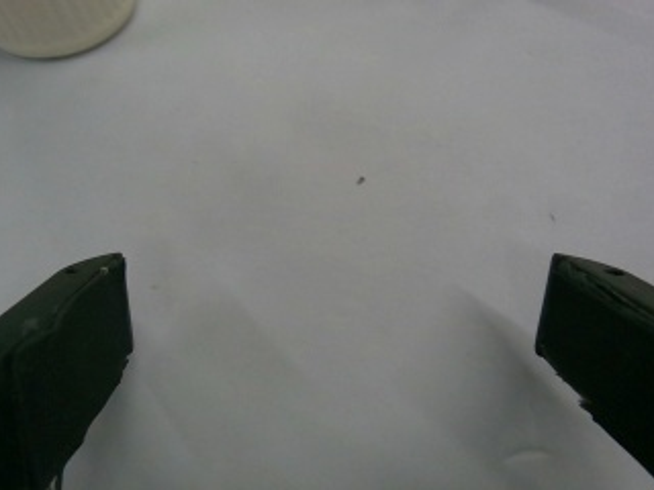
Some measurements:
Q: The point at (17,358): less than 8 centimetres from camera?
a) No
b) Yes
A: b
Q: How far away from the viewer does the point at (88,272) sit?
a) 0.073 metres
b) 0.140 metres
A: a
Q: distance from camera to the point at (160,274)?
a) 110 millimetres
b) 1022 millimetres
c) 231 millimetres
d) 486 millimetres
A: a
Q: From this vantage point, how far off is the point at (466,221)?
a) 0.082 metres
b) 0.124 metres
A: b
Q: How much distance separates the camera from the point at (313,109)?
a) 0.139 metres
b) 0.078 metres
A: a
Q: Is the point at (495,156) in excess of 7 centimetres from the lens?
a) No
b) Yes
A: b
